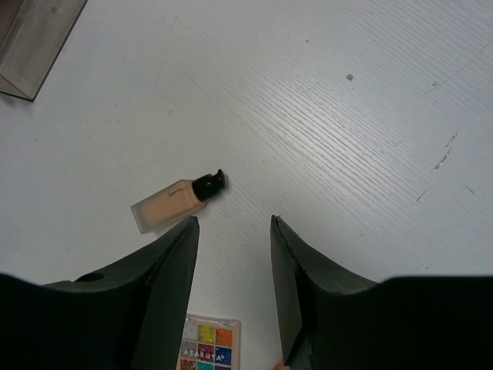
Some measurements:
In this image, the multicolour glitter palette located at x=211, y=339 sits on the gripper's left.
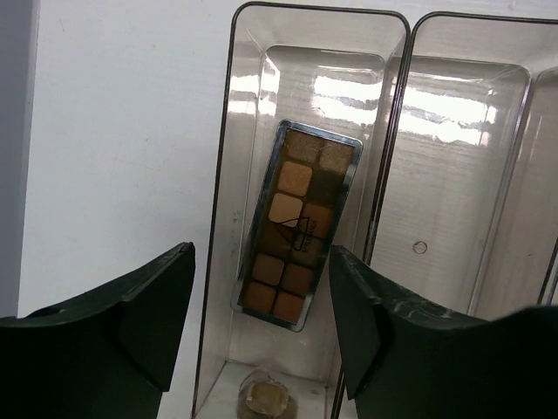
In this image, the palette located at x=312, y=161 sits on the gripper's right.
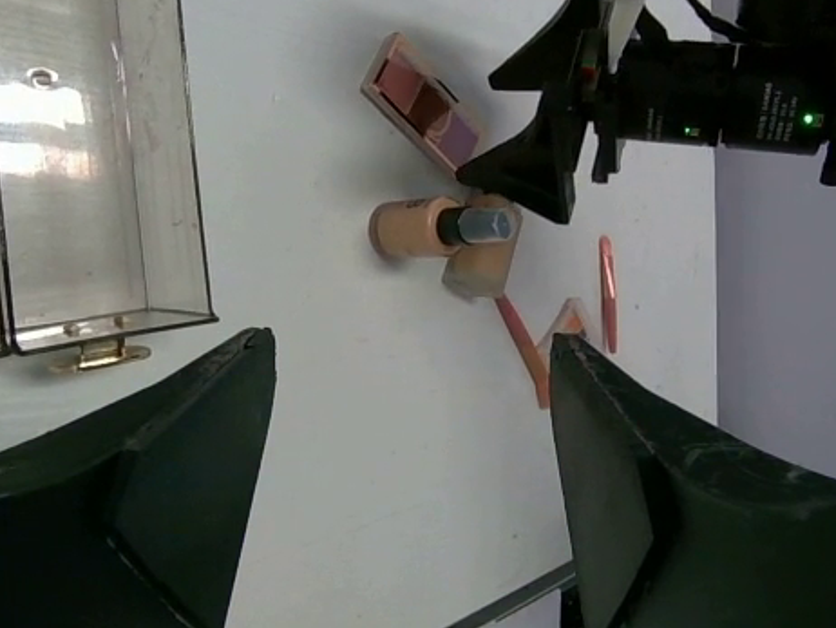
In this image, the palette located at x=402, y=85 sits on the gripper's left.
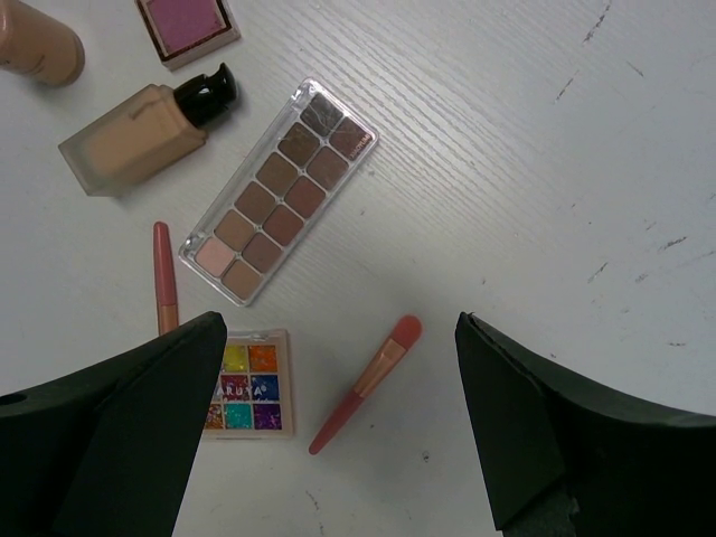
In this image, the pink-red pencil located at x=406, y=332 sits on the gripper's right.
